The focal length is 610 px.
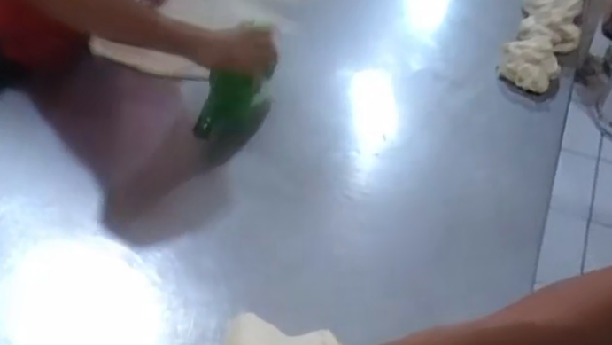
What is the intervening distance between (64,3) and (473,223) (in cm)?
65.6

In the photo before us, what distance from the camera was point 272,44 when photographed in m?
1.080

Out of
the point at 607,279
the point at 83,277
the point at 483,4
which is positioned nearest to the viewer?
the point at 607,279

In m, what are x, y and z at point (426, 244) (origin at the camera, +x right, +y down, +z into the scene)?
(0.159, 0.094, 0.842)

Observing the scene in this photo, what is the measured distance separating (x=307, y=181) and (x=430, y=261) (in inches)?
7.95

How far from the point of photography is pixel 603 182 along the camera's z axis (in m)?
2.150

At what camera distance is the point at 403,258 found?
83.0cm

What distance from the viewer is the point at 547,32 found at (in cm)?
112.2

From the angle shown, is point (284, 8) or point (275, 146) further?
point (284, 8)

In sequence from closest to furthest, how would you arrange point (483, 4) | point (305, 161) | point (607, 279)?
point (607, 279) < point (305, 161) < point (483, 4)

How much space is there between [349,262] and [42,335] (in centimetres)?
39.2

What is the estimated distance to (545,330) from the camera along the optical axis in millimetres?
507

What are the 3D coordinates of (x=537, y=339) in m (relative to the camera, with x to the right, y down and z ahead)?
(0.180, 0.129, 0.508)

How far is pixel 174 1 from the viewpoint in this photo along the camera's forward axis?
4.541 feet

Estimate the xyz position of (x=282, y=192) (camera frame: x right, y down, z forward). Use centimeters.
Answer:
(-3.5, 2.7, 87.3)

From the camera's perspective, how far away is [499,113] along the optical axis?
3.363 ft

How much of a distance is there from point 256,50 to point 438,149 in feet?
1.171

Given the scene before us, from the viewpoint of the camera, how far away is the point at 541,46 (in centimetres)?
108.7

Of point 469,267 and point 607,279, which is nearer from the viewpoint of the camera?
point 607,279

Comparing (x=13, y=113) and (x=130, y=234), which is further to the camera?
(x=13, y=113)

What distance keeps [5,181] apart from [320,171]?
485 mm

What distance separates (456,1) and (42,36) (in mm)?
851

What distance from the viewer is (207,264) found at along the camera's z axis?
78.5cm
